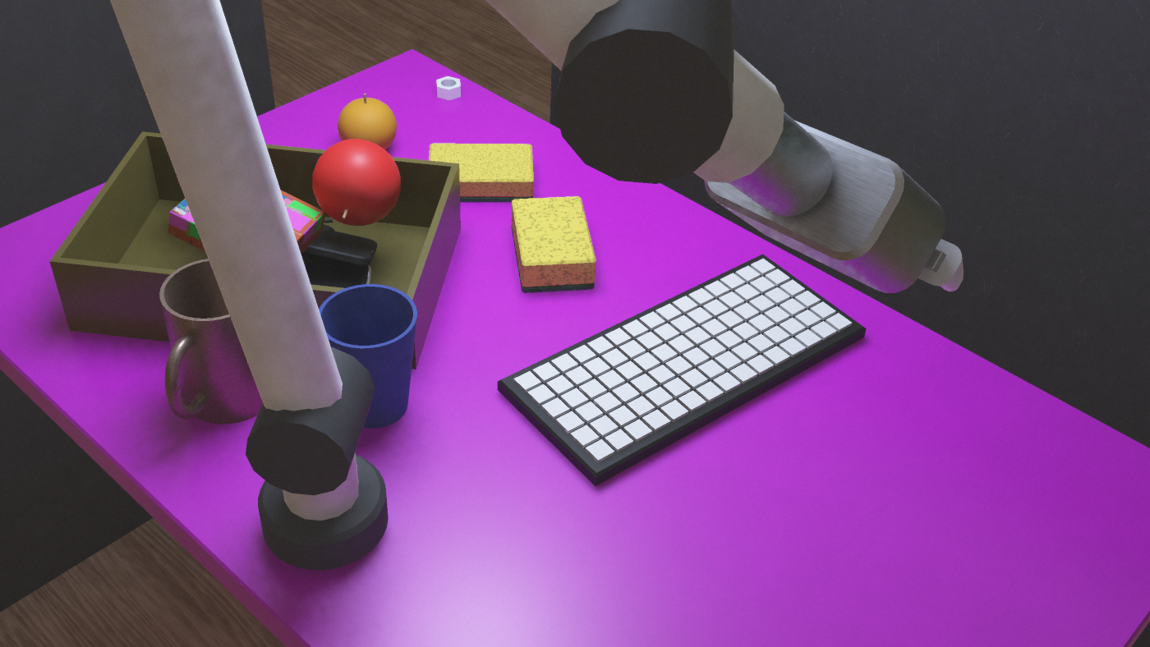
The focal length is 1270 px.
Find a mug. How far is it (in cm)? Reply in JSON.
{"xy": [204, 351], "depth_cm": 95.3}
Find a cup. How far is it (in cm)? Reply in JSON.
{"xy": [375, 325], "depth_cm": 101.1}
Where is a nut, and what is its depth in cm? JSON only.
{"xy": [448, 88], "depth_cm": 138.4}
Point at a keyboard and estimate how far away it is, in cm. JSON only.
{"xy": [678, 366], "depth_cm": 105.1}
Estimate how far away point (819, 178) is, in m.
0.601
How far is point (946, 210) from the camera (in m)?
1.364
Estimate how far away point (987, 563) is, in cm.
92.7
